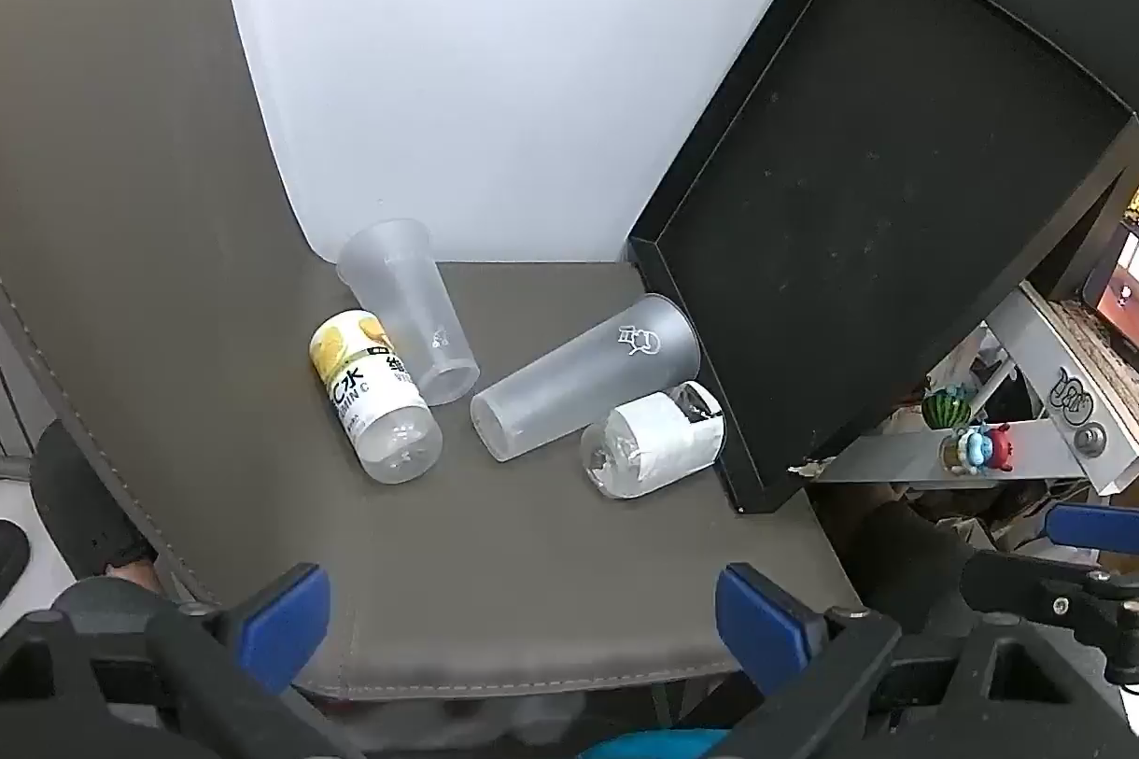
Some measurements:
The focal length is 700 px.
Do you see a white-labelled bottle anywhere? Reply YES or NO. YES
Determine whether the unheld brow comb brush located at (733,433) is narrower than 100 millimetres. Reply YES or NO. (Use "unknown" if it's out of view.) unknown
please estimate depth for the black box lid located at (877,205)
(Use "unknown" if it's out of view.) approx. 467 millimetres
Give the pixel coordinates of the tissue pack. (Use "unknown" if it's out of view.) unknown
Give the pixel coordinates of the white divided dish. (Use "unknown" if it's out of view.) unknown
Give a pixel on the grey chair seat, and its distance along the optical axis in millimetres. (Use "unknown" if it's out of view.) (533,577), 470 millimetres
